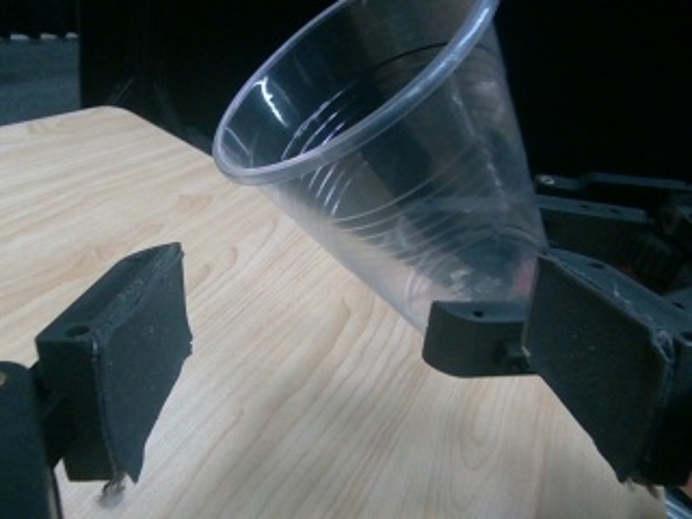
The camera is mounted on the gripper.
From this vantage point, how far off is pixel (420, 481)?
About 27.0 centimetres.
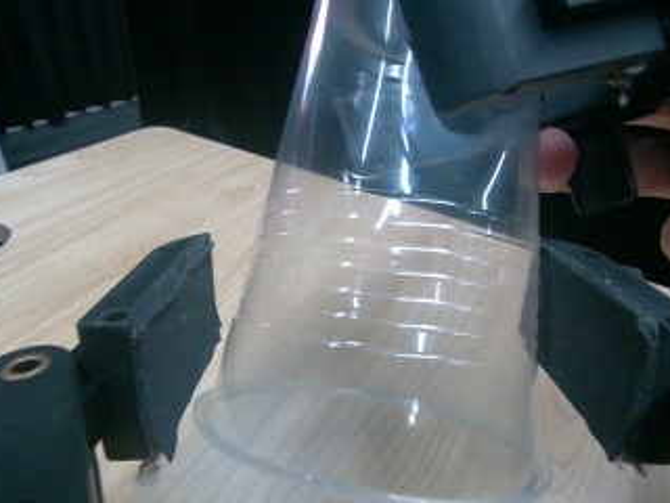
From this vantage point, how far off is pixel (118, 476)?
About 18.9 centimetres.
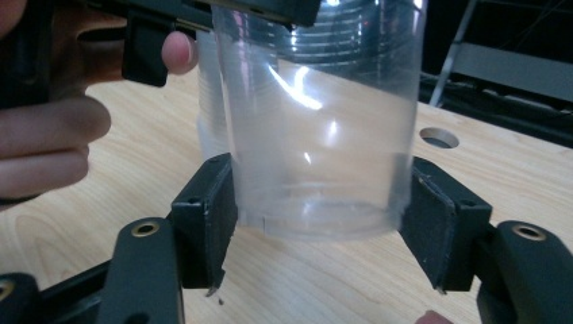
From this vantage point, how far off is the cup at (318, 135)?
About 7.9 centimetres.
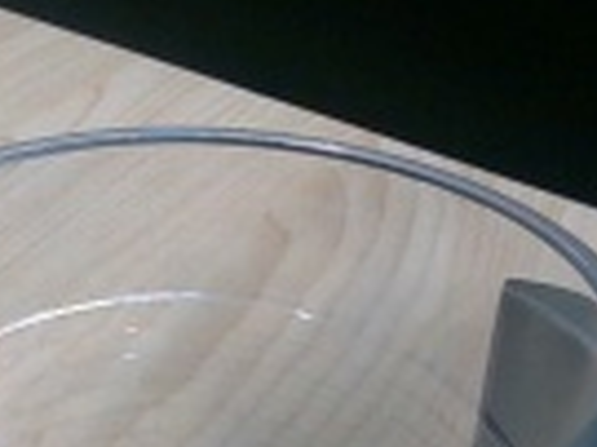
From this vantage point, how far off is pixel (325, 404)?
About 9.9 centimetres.
